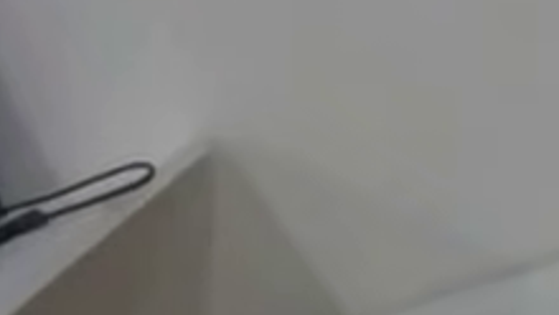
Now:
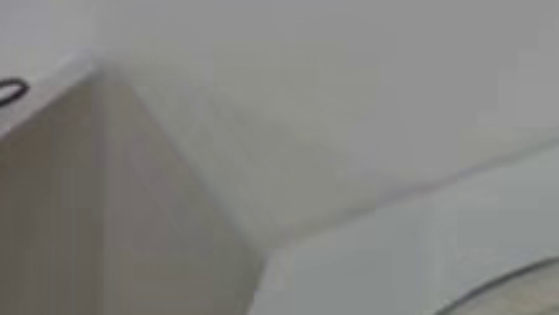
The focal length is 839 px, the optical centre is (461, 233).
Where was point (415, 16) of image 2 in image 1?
[516, 103]
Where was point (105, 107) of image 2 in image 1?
[215, 186]
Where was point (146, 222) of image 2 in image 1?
[249, 294]
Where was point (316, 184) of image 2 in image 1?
[413, 261]
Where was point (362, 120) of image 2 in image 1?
[460, 201]
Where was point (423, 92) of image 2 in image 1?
[521, 175]
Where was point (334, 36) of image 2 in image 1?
[436, 121]
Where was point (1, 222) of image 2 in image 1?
[114, 291]
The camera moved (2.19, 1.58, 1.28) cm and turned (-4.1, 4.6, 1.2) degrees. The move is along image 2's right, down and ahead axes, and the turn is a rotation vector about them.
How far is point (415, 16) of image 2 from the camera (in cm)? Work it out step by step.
Match in image 1: (516, 103)
Lens distortion: small
With the camera's turn undone = (516, 103) rotated by (4.1, -4.6, -1.2) degrees = (445, 41)
Parallax in x = 445 - 415 = 30 px
Pixels from centre = 445 - 461 = -16 px
Depth = (focal length * move right - pixels from centre * move ahead) / parallax = (839 * 2.19 - (-16) * 1.28) / 30 = (1837.41 - (-20.48)) / 30 = 1857.89 / 30 = 61.9 cm
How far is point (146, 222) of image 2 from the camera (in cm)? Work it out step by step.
Match in image 1: (249, 294)
Lens distortion: small
With the camera's turn undone = (249, 294) rotated by (4.1, -4.6, -1.2) degrees = (177, 240)
Parallax in x = 177 - 146 = 31 px
Pixels from centre = 177 - 461 = -284 px
Depth = (focal length * move right - pixels from centre * move ahead) / parallax = (839 * 2.19 - (-284) * 1.28) / 31 = (1837.41 - (-363.52)) / 31 = 2200.93 / 31 = 71.0 cm
